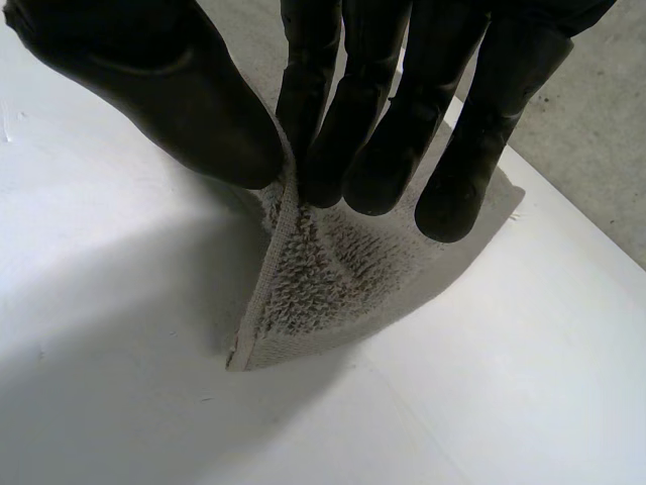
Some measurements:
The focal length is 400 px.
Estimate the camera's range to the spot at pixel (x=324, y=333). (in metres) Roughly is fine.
0.16
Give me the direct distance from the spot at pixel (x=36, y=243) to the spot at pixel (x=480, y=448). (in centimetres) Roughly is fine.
19
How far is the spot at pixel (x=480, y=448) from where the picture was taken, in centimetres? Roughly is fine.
17
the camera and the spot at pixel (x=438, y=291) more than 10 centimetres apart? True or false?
true
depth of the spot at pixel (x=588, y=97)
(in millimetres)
536
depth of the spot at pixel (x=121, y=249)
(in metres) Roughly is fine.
0.14
